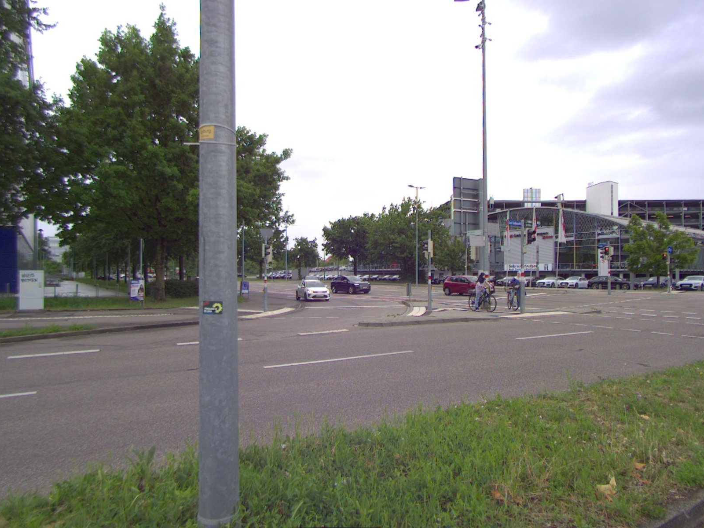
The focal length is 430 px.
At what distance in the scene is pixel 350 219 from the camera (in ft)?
238

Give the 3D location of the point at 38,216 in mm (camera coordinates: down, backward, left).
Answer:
(-2310, -21578, 15923)

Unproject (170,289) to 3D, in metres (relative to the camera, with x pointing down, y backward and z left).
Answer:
(1.70, -30.17, 12.83)

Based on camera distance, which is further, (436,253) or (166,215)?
(436,253)

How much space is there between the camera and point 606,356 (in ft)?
25.2

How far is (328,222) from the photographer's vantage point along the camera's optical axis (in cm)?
7732

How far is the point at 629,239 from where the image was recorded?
40.4 metres

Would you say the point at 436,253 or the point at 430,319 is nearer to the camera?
the point at 430,319

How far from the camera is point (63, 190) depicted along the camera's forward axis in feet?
69.9

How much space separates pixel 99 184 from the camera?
20369 millimetres

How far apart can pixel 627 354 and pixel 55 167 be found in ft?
81.5

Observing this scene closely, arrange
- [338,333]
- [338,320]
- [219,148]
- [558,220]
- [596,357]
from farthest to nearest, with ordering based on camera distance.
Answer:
[558,220]
[338,320]
[338,333]
[596,357]
[219,148]

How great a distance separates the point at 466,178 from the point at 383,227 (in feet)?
136

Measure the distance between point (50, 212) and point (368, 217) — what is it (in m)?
54.5

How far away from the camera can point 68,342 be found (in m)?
9.22

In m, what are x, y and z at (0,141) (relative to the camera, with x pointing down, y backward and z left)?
(-4.76, -17.20, 14.26)

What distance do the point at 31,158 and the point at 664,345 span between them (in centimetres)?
2723

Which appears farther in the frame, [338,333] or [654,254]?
[654,254]

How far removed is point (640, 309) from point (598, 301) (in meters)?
4.03

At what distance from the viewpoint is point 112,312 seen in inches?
615

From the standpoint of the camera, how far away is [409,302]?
23.0 meters

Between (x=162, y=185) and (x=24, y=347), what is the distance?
52.5ft

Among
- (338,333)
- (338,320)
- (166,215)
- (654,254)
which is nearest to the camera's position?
(338,333)
